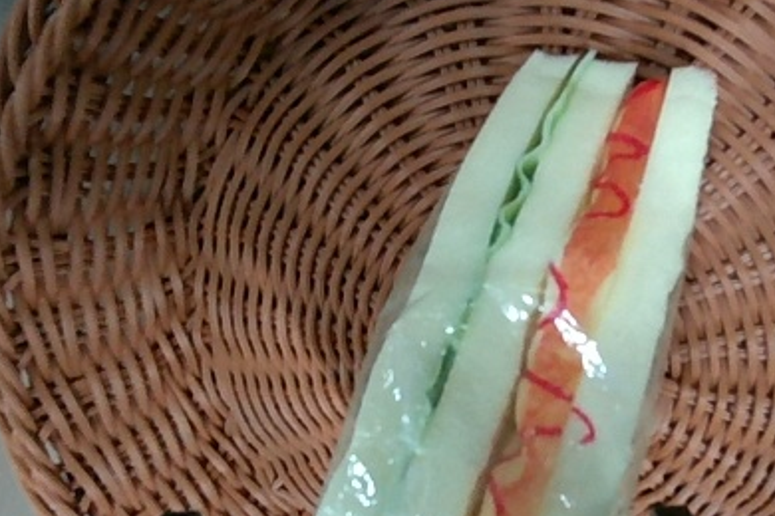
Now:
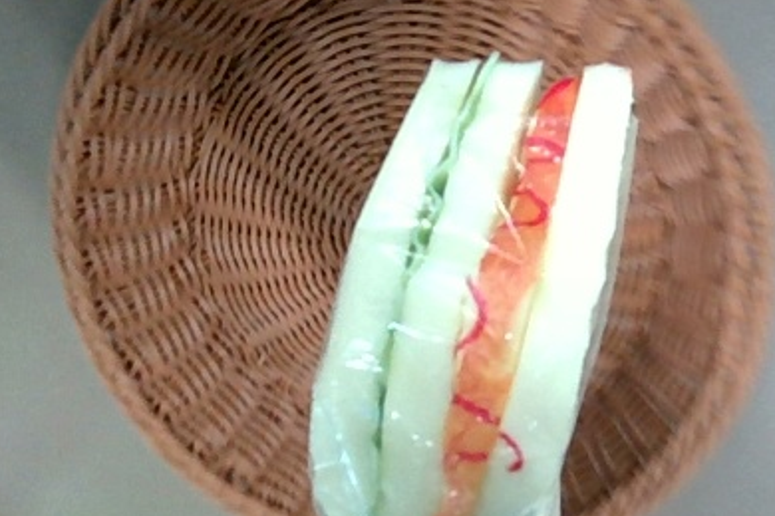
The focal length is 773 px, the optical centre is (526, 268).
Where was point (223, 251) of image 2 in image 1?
[234, 326]
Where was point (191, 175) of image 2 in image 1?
[193, 213]
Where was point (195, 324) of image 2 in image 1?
[185, 426]
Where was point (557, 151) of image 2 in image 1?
moved
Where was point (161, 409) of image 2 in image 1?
out of view
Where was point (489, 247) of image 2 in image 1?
moved
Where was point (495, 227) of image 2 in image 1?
moved
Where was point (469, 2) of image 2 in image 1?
out of view
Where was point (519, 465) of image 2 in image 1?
moved
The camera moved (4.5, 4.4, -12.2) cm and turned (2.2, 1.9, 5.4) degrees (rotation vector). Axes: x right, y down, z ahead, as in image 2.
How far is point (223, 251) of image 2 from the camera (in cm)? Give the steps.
Same point in image 1: (234, 326)
Lens distortion: small
With the camera's turn undone = (234, 326) rotated by (-2.2, -1.9, -5.4) degrees = (211, 386)
Parallax in y = 386 - 251 = 135 px
Pixels from centre = 386 - 268 = 118 px
Depth = (focal length * move down - pixels from centre * move ahead) / parallax = (773 * 4.4 - 118 * (-12.2)) / 135 = (3401.2 - (-1439.6)) / 135 = 4840.8 / 135 = 35.9 cm
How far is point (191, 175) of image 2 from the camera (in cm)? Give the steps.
Same point in image 1: (193, 213)
Lens distortion: small
With the camera's turn undone = (193, 213) rotated by (-2.2, -1.9, -5.4) degrees = (160, 275)
Parallax in y = 275 - 175 = 100 px
Pixels from centre = 275 - 268 = 7 px
Depth = (focal length * move down - pixels from centre * move ahead) / parallax = (773 * 4.4 - 7 * (-12.2)) / 100 = (3401.2 - (-85.4)) / 100 = 3486.6 / 100 = 34.9 cm
